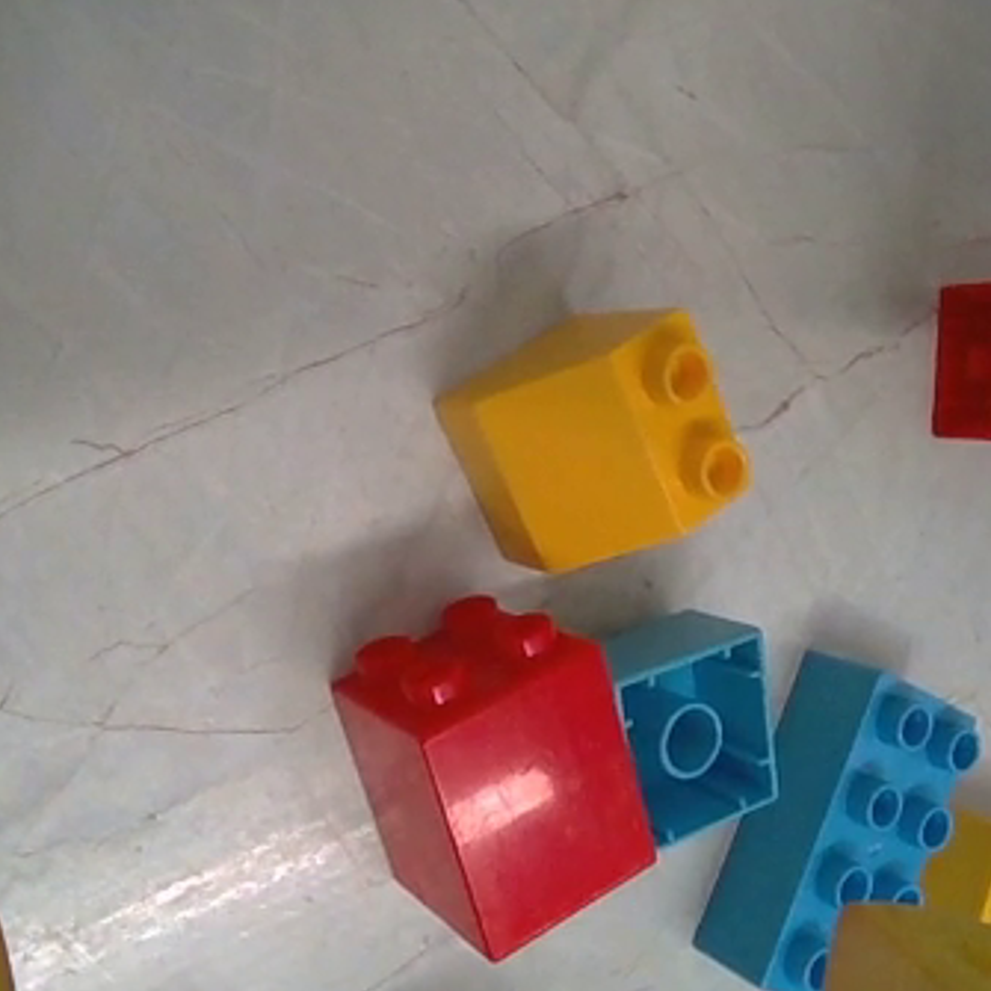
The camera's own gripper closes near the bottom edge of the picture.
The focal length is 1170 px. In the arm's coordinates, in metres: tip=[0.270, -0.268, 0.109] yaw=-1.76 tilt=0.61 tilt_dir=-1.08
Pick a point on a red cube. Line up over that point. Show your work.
Red cube: at (498, 770)
Going straight down, the gripper lands at: (118, 726)
Gap right in the image ≈ 0.046 m
Gap up in the image ≈ -0.004 m
Image right, in the arm's axes = (cos(yaw), sin(yaw)) = (cos(-1.76), sin(-1.76)) = (-0.188, -0.982)
Image up, in the arm's axes = (-sin(yaw), cos(yaw)) = (0.982, -0.188)
Move = gap right · image right + gap up · image up = 0.046 · (-0.188, -0.982) + (-0.004) · (0.982, -0.188) = (-0.013, -0.044) m
Goal = tip + move = (0.270, -0.268) + (-0.013, -0.044) = (0.257, -0.312) m
Length of the move = √((-0.013)² + (-0.044)²) = 0.046 m
Lined up before the move (within 0.02 m)? 0.046 ≥ 0.02, so no
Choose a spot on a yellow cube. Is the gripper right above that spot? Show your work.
Yellow cube: at (599, 439)
Going straight down, the gripper lands at: (118, 726)
Gap right in the image ≈ 0.066 m
Gap up in the image ≈ 0.042 m
Image right, in the arm's axes = (cos(yaw), sin(yaw)) = (cos(-1.76), sin(-1.76)) = (-0.188, -0.982)
Image up, in the arm's axes = (-sin(yaw), cos(yaw)) = (0.982, -0.188)
Move = gap right · image right + gap up · image up = 0.066 · (-0.188, -0.982) + 0.042 · (0.982, -0.188) = (0.029, -0.073) m
Goal = tip + move = (0.270, -0.268) + (0.029, -0.073) = (0.299, -0.341) m
Length of the move = √(0.029² + (-0.073)²) = 0.079 m
Lined up (within 0.02 m)? 0.079 ≥ 0.02, so no
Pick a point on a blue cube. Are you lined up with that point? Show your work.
Blue cube: at (693, 732)
Going straight down, the gripper lands at: (118, 726)
Gap right in the image ≈ 0.093 m
Gap up in the image ≈ -0.009 m
Image right, in the arm's axes = (cos(yaw), sin(yaw)) = (cos(-1.76), sin(-1.76)) = (-0.188, -0.982)
Image up, in the arm's axes = (-sin(yaw), cos(yaw)) = (0.982, -0.188)
Move = gap right · image right + gap up · image up = 0.093 · (-0.188, -0.982) + (-0.009) · (0.982, -0.188) = (-0.026, -0.090) m
Goal = tip + move = (0.270, -0.268) + (-0.026, -0.090) = (0.244, -0.358) m
Length of the move = √((-0.026)² + (-0.090)²) = 0.094 m
Lined up (within 0.02 m)? 0.094 ≥ 0.02, so no
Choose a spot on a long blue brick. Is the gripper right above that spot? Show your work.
Long blue brick: at (844, 817)
Going straight down, the gripper lands at: (118, 726)
Gap right in the image ≈ 0.131 m
Gap up in the image ≈ -0.029 m
Image right, in the arm's axes = (cos(yaw), sin(yaw)) = (cos(-1.76), sin(-1.76)) = (-0.188, -0.982)
Image up, in the arm's axes = (-sin(yaw), cos(yaw)) = (0.982, -0.188)
Move = gap right · image right + gap up · image up = 0.131 · (-0.188, -0.982) + (-0.029) · (0.982, -0.188) = (-0.053, -0.123) m
Goal = tip + move = (0.270, -0.268) + (-0.053, -0.123) = (0.217, -0.391) m
Length of the move = √((-0.053)² + (-0.123)²) = 0.134 m
Lined up (within 0.02 m)? 0.134 ≥ 0.02, so no
